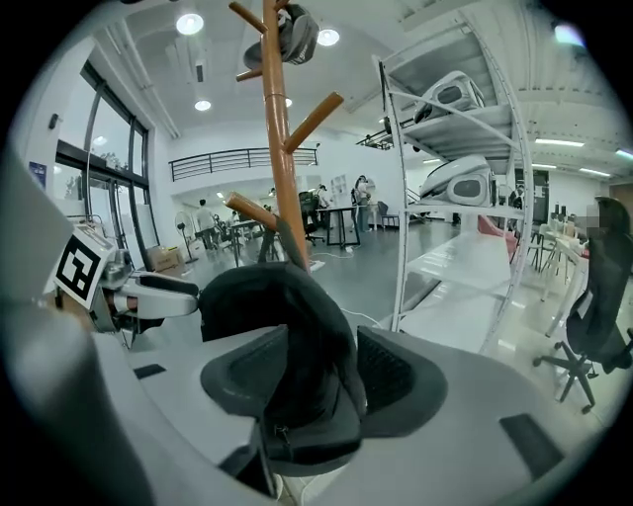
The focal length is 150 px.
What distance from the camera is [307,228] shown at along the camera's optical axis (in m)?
3.157

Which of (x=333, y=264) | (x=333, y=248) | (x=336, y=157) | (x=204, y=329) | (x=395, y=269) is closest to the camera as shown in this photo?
(x=204, y=329)

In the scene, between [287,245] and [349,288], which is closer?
[287,245]

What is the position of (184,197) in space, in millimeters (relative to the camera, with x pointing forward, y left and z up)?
(3928, 4663, 1969)

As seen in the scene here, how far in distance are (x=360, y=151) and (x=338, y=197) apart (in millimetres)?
1718

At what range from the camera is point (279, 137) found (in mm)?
168

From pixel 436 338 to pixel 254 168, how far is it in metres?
6.279

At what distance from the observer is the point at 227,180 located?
175.78 inches

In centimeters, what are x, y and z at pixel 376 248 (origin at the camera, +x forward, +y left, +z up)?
(247.4, -98.1, 9.4)

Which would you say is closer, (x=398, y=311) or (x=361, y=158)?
(x=398, y=311)

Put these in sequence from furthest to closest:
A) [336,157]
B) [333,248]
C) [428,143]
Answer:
1. [336,157]
2. [333,248]
3. [428,143]

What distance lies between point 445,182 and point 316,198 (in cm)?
270.9

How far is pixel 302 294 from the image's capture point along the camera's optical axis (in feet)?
0.488

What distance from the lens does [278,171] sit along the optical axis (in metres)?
0.183

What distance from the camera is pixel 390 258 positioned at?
6.559 feet

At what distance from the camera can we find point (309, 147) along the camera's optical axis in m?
5.483

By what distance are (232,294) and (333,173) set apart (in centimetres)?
583.9

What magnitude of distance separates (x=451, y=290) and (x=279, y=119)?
1863 mm

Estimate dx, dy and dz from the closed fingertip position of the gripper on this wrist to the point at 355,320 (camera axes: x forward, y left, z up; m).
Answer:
(0.873, -0.260, -0.416)

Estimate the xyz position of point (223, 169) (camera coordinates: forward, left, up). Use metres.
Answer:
(4.322, 3.406, 2.995)

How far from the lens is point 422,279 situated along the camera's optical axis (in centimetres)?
140.0

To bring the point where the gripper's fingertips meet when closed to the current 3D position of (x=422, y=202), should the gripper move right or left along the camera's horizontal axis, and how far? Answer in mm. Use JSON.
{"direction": "right", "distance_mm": 569}

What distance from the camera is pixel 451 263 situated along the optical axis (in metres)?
0.783

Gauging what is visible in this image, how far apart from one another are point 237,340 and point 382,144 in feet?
22.859

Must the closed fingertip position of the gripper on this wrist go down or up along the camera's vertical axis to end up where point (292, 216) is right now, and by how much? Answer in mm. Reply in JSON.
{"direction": "up", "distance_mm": 104}

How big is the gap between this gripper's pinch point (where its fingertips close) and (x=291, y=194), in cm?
16.3

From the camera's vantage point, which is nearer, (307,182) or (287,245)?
(287,245)
